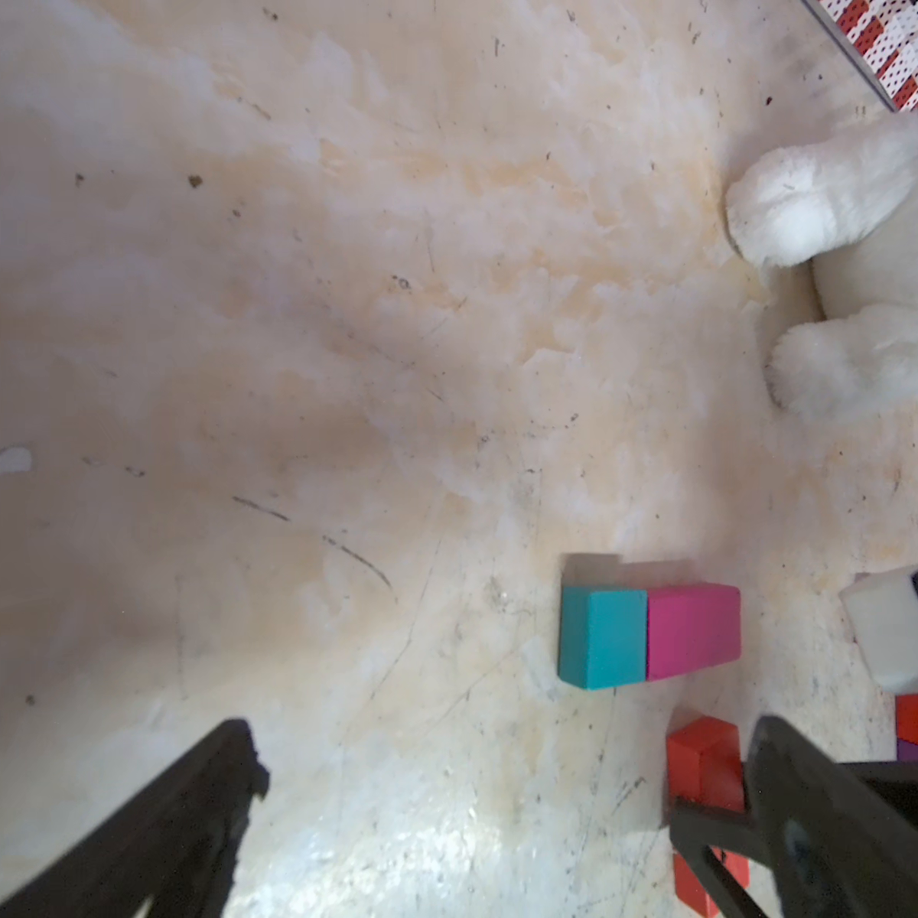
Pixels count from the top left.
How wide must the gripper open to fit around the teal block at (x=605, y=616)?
3.1 centimetres.
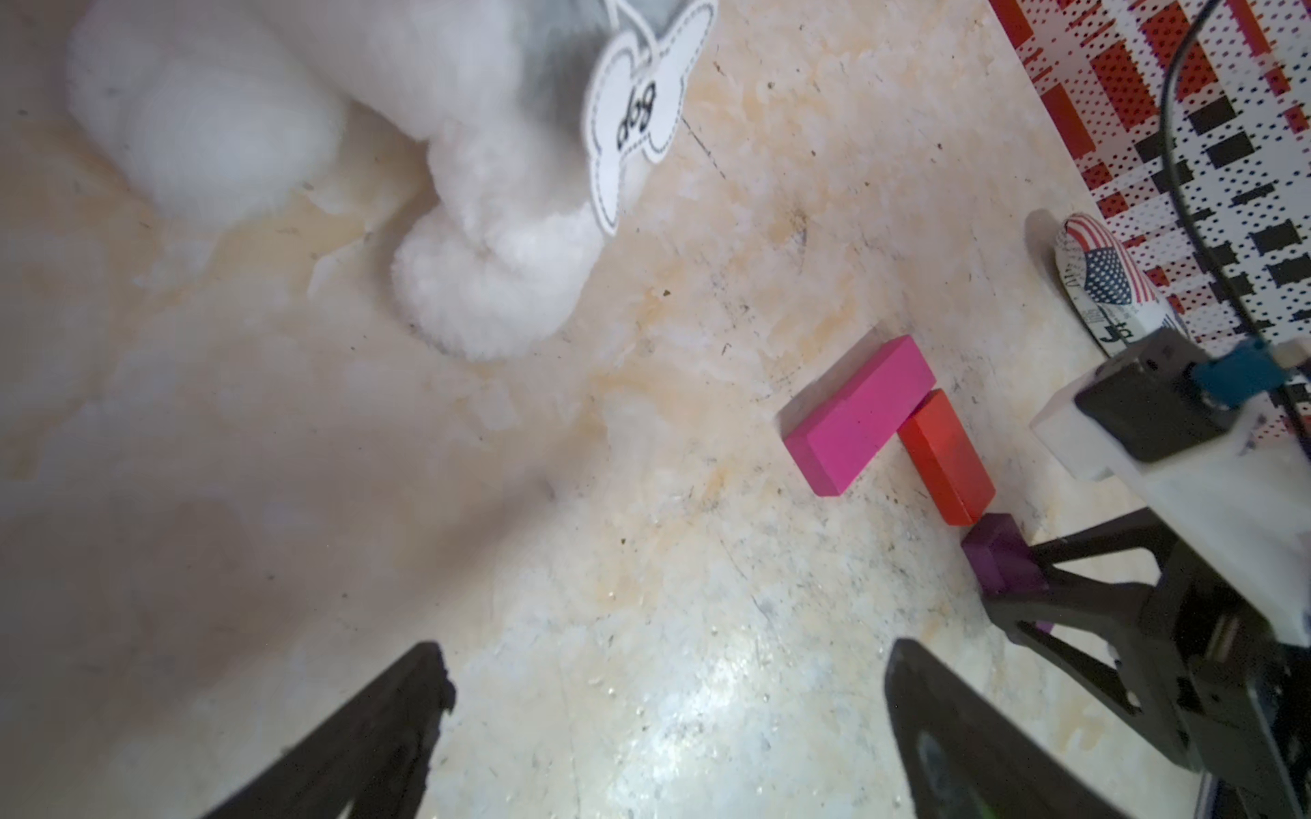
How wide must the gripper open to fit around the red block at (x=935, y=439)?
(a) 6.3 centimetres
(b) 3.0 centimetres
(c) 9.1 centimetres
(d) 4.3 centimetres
(b) 3.0 centimetres
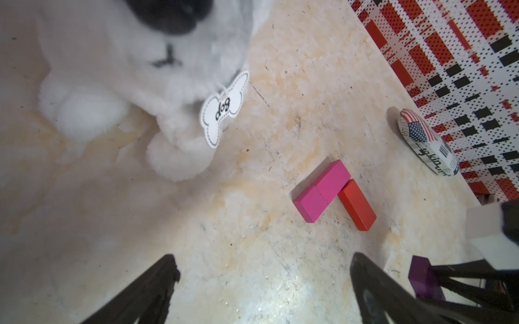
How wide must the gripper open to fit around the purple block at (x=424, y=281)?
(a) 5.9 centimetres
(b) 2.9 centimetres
(b) 2.9 centimetres
